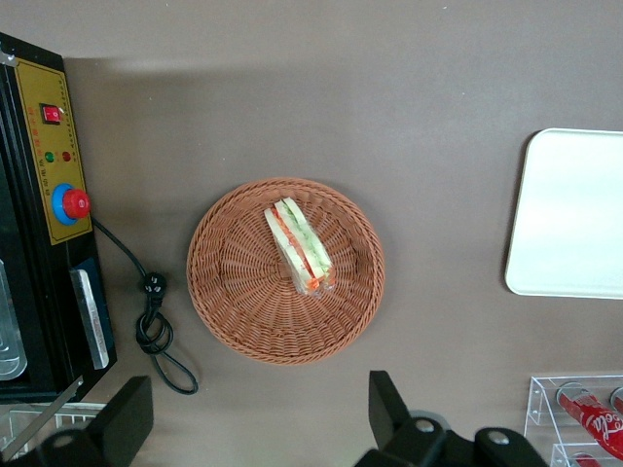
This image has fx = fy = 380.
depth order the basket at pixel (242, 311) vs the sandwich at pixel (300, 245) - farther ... the basket
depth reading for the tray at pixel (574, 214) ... 59.6 centimeters
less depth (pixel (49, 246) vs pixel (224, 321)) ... pixel (49, 246)
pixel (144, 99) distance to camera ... 55.7 centimeters
